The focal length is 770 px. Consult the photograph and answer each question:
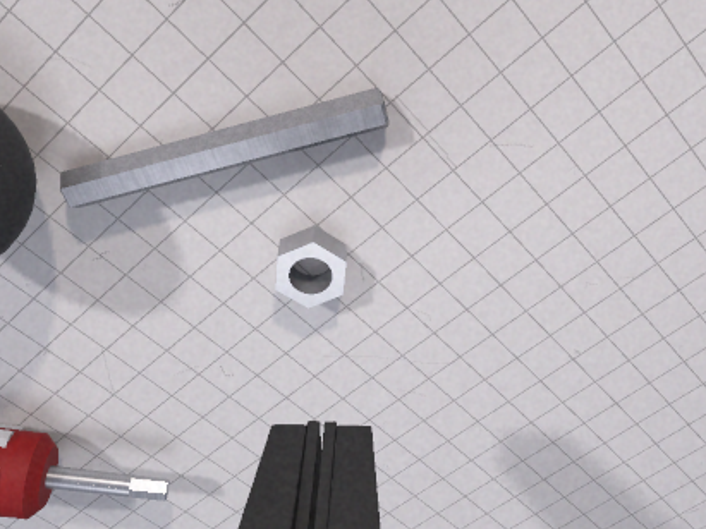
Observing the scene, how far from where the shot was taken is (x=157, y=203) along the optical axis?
18.1cm

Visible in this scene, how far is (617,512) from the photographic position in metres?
0.239

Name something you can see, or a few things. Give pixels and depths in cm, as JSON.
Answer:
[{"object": "nut", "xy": [311, 284], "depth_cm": 18.8}]

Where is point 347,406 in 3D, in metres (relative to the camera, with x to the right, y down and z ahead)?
(-0.001, 0.040, 0.215)

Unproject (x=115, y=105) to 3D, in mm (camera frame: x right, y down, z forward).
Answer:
(-51, -34, 169)

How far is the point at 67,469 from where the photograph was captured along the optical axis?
21.0cm

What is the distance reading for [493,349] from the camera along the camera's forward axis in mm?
205

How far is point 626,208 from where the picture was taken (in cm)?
18.3

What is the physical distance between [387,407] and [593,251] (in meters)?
0.071

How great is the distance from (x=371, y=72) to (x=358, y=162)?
21 millimetres

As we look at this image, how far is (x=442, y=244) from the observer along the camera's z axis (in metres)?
0.188

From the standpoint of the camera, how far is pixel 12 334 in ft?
0.658

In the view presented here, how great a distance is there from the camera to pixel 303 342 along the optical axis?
20.3cm

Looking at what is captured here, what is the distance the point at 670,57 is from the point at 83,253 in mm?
142
